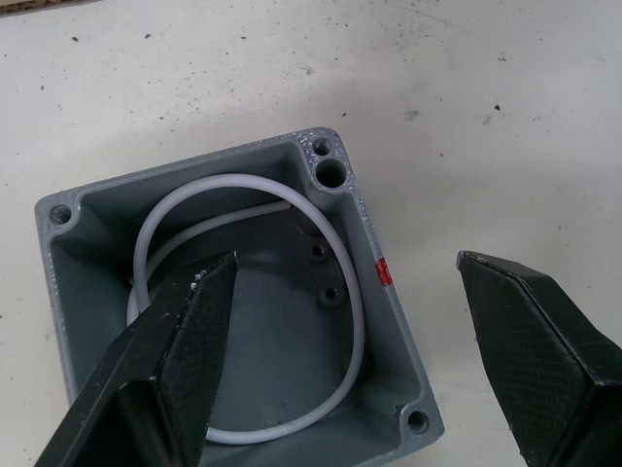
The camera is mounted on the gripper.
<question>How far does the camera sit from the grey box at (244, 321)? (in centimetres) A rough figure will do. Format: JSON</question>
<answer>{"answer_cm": 12}</answer>
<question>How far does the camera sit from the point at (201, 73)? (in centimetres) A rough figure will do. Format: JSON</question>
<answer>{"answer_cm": 13}</answer>
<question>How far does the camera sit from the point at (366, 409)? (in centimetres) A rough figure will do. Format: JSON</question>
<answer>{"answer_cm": 10}</answer>
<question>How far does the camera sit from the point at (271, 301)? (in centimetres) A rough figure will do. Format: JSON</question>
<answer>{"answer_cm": 12}</answer>
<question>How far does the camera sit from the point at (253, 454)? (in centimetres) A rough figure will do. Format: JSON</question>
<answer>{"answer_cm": 10}</answer>
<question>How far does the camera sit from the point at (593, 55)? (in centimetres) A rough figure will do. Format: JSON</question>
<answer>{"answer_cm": 16}</answer>
